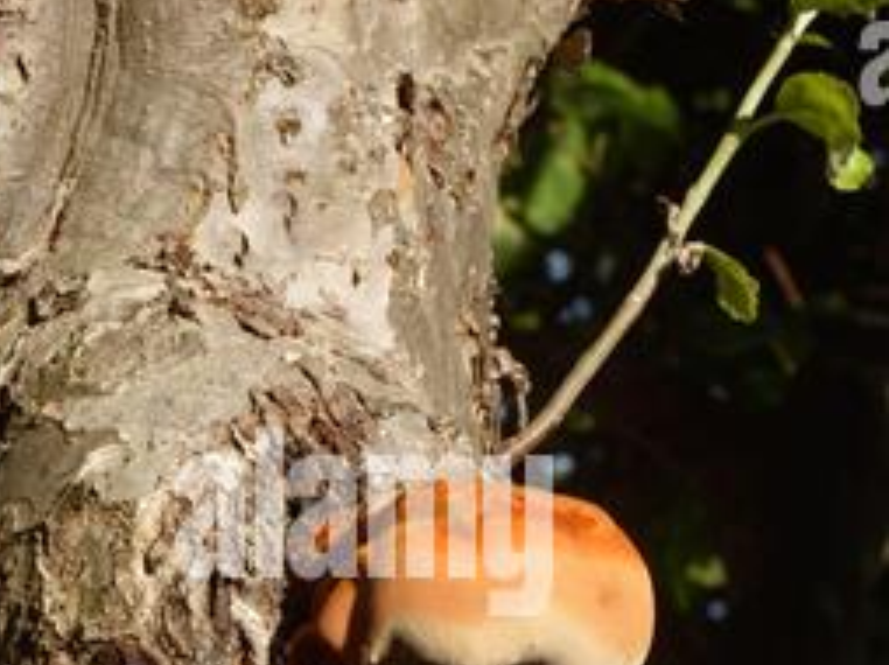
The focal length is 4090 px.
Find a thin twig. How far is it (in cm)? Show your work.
Position in the image: (659, 253)
Opposite edges: (519, 460), (813, 12)
Size in the image = sqrt((813 - 519)^2 + (460 - 12)^2) = 536 px
True size: about 18.6 cm
Distance from the camera = focal length * true size / size in the image = 4090 * 18.6 / 536 = 141.9 cm
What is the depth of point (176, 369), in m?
1.263
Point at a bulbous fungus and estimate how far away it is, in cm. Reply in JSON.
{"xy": [470, 628], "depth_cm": 119.0}
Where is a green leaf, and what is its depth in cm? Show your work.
Position in the image: (827, 124)
Opposite edges: (792, 75), (866, 183)
Size in the image = sqrt((866 - 792)^2 + (183 - 75)^2) = 131 px
True size: about 4.7 cm
Distance from the camera = focal length * true size / size in the image = 4090 * 4.7 / 131 = 146.7 cm
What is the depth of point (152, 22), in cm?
134.2
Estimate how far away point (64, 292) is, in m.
1.302
